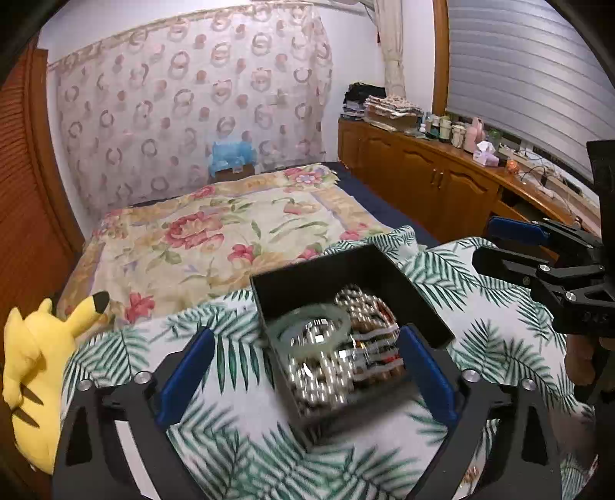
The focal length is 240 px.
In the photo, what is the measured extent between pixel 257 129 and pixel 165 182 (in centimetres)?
86.1

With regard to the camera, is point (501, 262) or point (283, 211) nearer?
point (501, 262)

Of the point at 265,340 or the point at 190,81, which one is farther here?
the point at 190,81

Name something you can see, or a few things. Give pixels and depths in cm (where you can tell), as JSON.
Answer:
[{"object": "floral blanket", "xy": [215, 230], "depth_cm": 87.4}, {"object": "black open box", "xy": [388, 277], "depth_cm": 21.9}, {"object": "yellow Pikachu plush", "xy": [34, 362]}, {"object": "pale green bangle", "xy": [311, 319]}, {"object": "wooden cabinet", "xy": [434, 180], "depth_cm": 121.1}]

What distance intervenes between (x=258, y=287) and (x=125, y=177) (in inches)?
77.25

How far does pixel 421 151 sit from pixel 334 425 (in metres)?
1.509

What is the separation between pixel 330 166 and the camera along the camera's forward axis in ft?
4.387

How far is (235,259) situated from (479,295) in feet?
2.188

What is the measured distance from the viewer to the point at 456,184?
3.530 feet

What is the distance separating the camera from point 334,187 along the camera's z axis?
1160mm

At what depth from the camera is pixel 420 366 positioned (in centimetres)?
8.7

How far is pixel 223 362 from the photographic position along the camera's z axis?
0.195m

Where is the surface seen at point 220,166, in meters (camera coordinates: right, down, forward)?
(-0.677, -0.736, 1.641)

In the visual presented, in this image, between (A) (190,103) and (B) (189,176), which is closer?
(A) (190,103)

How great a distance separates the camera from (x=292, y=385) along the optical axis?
0.152 metres

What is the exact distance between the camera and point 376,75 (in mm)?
1610

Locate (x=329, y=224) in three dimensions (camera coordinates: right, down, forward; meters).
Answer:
(0.082, -0.143, 0.885)

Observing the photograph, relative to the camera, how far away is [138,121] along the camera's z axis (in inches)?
46.76
